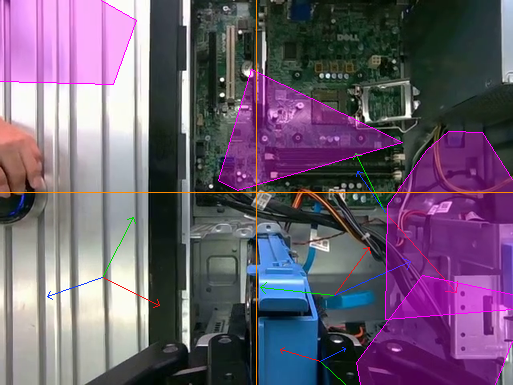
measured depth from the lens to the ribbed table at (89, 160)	389 millimetres.
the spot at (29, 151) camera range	353 millimetres.
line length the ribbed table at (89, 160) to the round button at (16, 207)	93 millimetres.
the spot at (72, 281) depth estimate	386 millimetres.
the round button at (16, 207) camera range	357 millimetres.
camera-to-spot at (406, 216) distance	355 millimetres.
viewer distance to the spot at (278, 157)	361 millimetres.
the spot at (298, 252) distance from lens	388 millimetres.
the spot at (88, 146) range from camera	389 millimetres.
